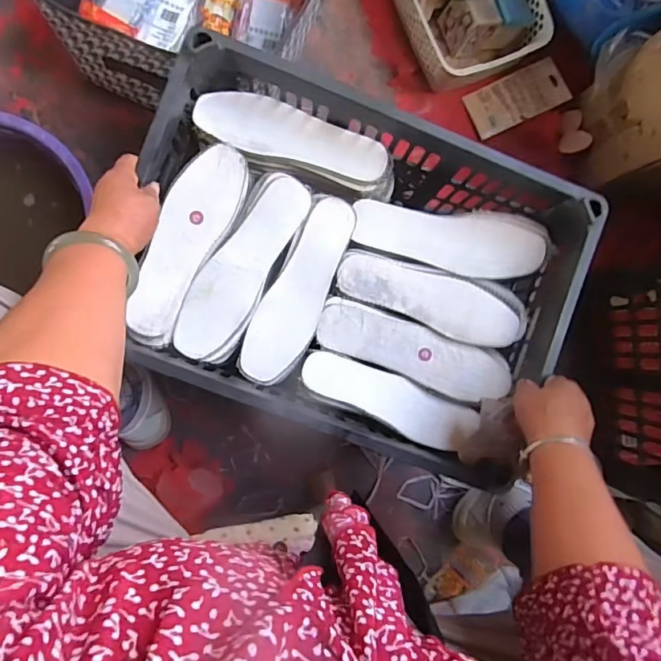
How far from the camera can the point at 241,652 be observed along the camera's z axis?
180mm

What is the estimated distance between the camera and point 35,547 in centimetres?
20.0

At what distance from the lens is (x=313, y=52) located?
2.658 feet

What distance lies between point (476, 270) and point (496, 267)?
0.023 metres

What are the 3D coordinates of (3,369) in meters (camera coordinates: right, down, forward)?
(-0.197, 0.023, 0.296)

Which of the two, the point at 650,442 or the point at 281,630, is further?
the point at 650,442

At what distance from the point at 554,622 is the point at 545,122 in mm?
773

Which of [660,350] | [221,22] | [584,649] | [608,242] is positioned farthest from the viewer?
[608,242]

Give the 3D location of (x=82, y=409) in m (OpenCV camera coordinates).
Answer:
(-0.155, 0.049, 0.306)

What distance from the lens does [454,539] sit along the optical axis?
78.9cm

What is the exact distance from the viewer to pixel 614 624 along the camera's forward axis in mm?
305

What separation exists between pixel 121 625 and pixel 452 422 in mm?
449

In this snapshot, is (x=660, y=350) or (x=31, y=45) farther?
(x=31, y=45)

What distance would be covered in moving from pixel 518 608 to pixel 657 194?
64.5 centimetres

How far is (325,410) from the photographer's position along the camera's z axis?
558mm

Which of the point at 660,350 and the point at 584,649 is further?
the point at 660,350

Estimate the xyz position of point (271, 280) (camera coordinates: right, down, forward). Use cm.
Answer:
(-6.8, -5.8, 56.4)

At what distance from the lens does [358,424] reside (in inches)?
21.81

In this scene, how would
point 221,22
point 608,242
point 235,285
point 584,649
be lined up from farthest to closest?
1. point 608,242
2. point 221,22
3. point 235,285
4. point 584,649

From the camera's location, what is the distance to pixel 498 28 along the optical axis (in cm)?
77.1

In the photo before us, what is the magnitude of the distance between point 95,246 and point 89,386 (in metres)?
0.144

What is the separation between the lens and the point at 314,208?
1.863 ft

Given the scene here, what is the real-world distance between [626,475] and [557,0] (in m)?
0.738
